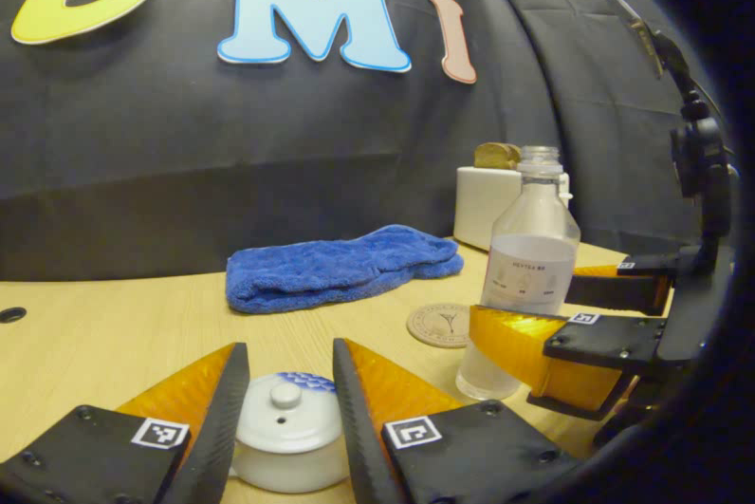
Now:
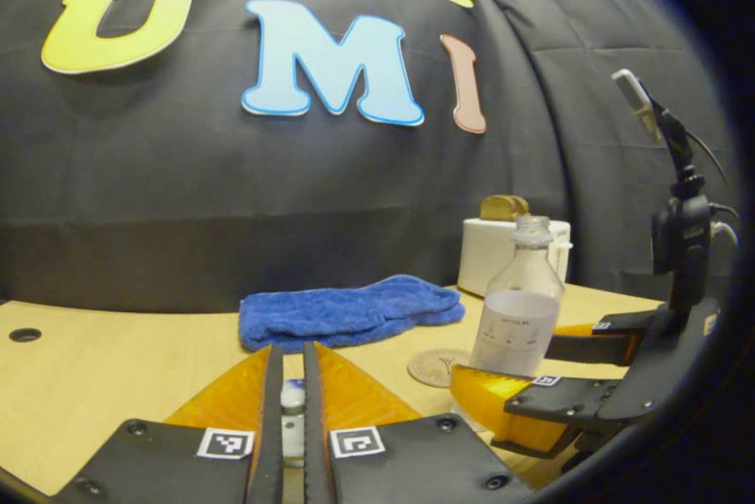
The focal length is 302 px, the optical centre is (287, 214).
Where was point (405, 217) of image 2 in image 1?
[395, 167]
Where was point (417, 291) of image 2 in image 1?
[412, 242]
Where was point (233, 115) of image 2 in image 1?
[210, 67]
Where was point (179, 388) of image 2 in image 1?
[164, 354]
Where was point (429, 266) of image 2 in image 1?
[422, 217]
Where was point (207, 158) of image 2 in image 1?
[183, 112]
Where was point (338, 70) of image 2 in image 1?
[318, 19]
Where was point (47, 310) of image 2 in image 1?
[33, 287]
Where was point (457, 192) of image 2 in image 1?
[449, 140]
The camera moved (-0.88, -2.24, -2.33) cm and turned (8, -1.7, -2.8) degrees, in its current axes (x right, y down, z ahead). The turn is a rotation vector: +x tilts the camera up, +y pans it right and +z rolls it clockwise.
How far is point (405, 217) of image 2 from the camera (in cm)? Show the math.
Match in image 1: (395, 167)
Lens distortion: too large to triangulate
Estimated depth ≈ 57.2 cm
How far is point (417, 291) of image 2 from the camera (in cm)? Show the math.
Match in image 1: (412, 242)
Lens distortion: too large to triangulate
Estimated depth ≈ 50.4 cm
